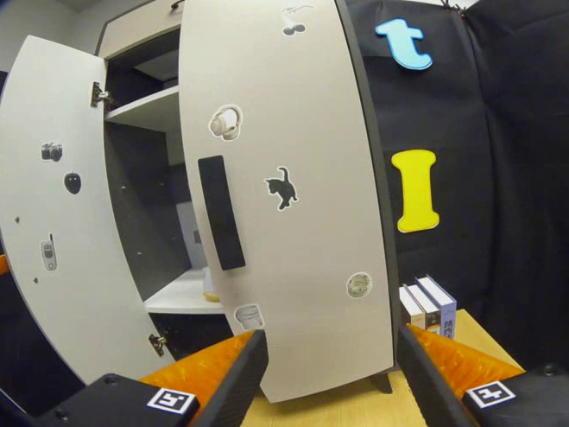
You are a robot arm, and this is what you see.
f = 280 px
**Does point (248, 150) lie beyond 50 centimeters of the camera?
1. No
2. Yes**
1

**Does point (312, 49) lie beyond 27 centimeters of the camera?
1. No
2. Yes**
2

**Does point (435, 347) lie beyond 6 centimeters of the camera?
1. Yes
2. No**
1

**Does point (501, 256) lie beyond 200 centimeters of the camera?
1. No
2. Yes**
1

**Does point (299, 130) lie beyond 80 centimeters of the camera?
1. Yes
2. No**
2

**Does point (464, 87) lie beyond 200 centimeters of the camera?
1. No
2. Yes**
1

